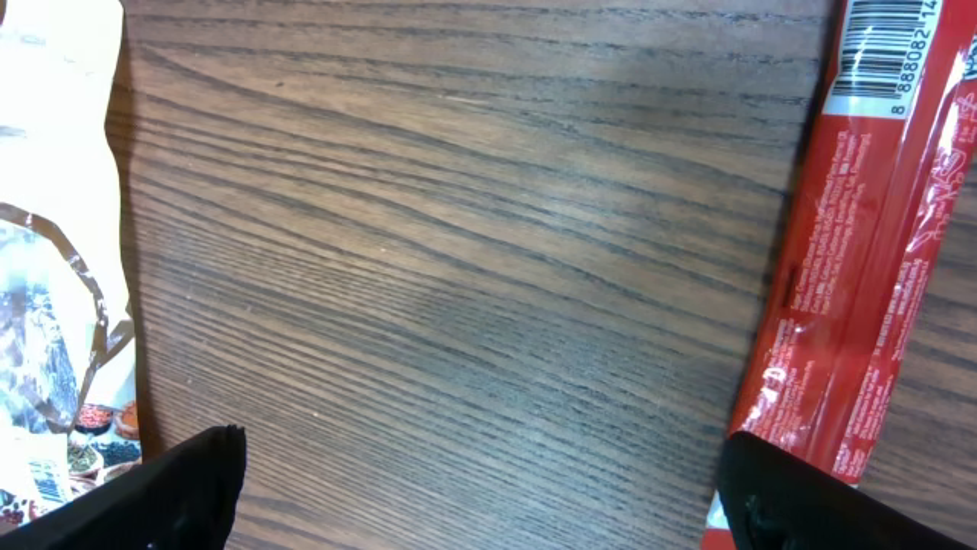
Still short of the red pack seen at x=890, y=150 after the jaws advance 10 mm straight ahead? yes
Please estimate how far the barcode seen at x=890, y=25 lies ahead of the gripper tips along its pointing axis. No need to be exact. To be level with the barcode seen at x=890, y=25, the gripper must still advance 39 mm.
In the wrist camera's image, what's the vertical gap between the red pack and the gripper's pointing direction? No need to be exact. To bring the jaws onto the red pack vertically in the wrist view, the gripper should travel 52 mm up.
Hey, is the hand aimed at the barcode seen at x=890, y=25 to within about 50 mm? no
Tell me the sideways offset of the red pack relative to the end effector. No need to be exact. The left/right displacement of the red pack relative to the tool tip is 84 mm to the right.
